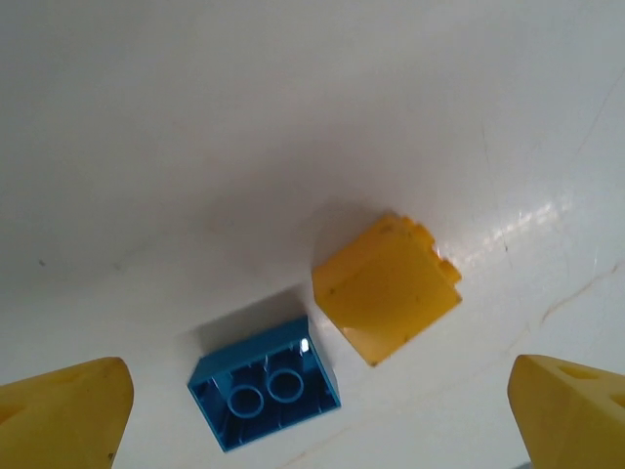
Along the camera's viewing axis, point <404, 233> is 12.2 cm out.
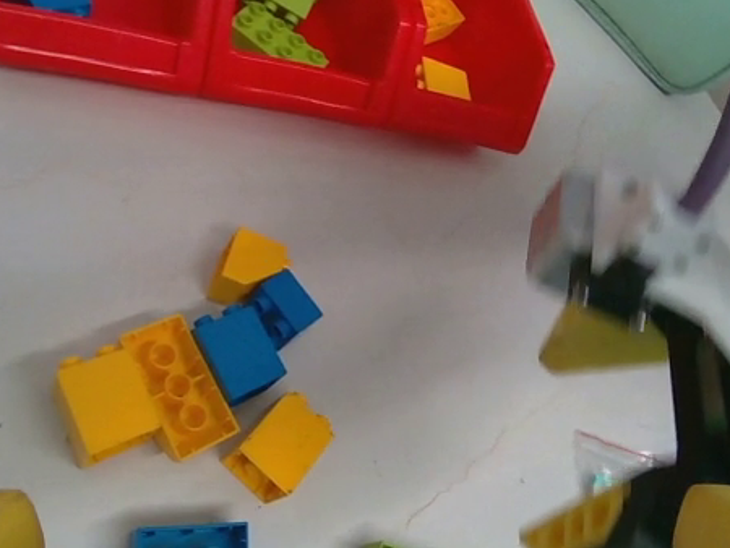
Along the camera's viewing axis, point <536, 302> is 45.6 cm out.
